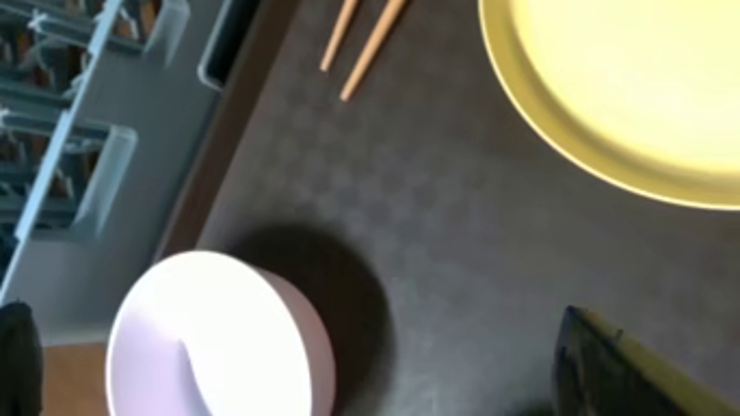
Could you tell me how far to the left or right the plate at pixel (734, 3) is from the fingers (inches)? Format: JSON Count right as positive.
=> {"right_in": 6.9}
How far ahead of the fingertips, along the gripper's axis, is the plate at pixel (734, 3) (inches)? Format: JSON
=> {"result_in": 7.8}
